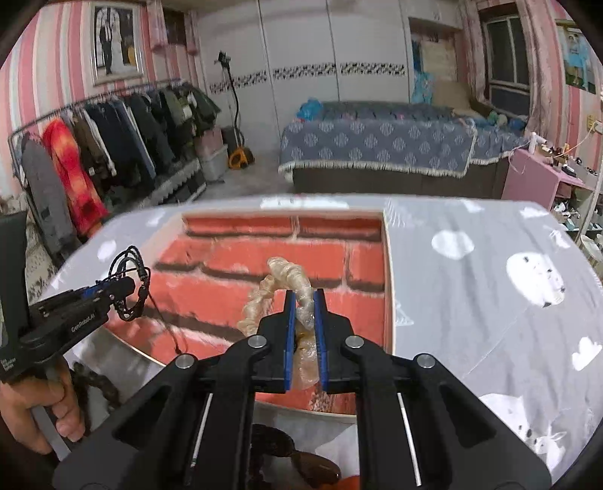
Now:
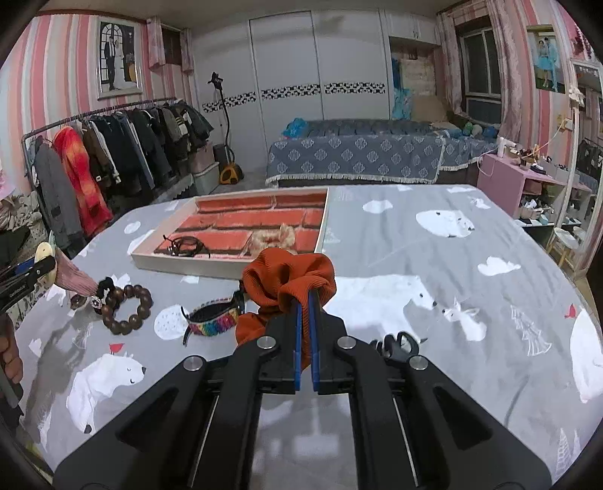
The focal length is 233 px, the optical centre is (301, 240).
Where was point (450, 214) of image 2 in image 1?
[538, 261]
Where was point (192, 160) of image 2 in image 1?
[199, 143]
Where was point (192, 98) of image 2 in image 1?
[198, 79]
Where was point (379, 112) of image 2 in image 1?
[398, 95]
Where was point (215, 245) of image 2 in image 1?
[206, 314]
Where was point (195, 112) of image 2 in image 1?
[201, 94]
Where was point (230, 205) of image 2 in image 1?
[229, 226]
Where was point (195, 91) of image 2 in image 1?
[201, 71]
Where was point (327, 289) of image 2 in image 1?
out of view
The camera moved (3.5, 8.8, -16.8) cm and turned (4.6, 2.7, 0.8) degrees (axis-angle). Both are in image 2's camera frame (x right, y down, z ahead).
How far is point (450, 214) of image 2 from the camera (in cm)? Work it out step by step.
Same point in image 1: (538, 261)
Lens distortion: too large to triangulate
Estimated depth ≈ 37.2 cm
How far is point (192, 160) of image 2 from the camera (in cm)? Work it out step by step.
Same point in image 1: (199, 143)
Lens distortion: too large to triangulate
Estimated depth ≈ 255.3 cm
